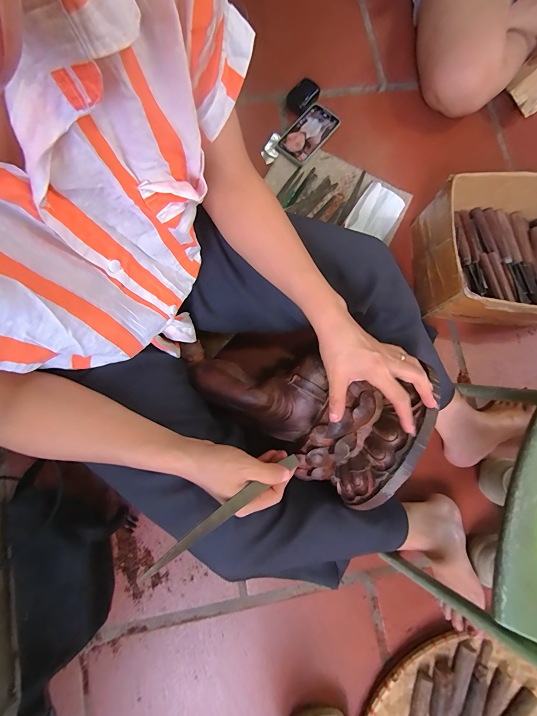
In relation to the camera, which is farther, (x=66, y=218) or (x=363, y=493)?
(x=363, y=493)

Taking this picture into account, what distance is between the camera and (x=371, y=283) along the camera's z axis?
17.69 inches

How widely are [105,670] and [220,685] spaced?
0.19m

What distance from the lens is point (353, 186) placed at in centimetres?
69.6

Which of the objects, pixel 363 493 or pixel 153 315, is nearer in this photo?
pixel 153 315

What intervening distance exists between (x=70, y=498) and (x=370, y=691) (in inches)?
23.49

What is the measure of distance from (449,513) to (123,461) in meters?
0.53

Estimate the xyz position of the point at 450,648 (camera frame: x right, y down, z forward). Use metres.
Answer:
(0.307, 0.490, 0.535)

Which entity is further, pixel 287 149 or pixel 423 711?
pixel 287 149

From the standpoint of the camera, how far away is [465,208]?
2.061 feet

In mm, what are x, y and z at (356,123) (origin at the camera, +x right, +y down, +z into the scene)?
(200, -531, 717)

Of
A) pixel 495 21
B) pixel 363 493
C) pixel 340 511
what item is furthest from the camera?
pixel 495 21

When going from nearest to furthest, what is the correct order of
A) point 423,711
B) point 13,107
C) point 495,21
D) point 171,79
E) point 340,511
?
point 13,107, point 171,79, point 340,511, point 423,711, point 495,21

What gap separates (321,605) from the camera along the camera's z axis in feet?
1.81

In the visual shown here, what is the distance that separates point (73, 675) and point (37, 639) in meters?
0.12

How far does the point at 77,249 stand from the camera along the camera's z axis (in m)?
0.24

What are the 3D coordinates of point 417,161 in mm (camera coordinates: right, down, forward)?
(333, -439, 708)

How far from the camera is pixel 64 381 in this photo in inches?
13.79

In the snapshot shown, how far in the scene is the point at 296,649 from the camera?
1.751 feet

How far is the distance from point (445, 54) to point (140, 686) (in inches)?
50.19

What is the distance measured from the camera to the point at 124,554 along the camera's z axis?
54.9cm

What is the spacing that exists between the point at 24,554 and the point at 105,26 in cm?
65.4

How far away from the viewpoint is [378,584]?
1.853 ft
